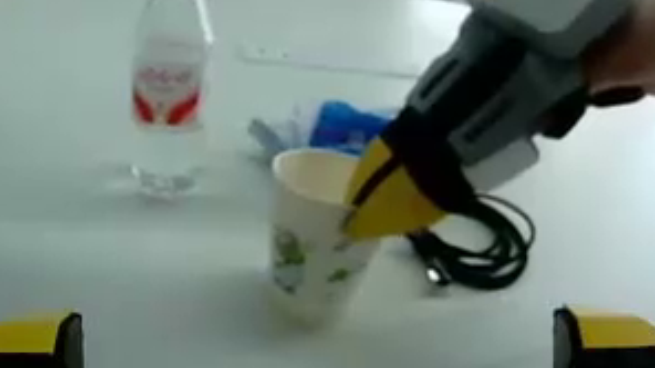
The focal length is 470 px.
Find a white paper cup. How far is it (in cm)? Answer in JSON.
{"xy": [315, 264], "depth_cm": 23.6}
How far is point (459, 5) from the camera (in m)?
1.279
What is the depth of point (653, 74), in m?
0.170
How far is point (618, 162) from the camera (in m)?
0.549
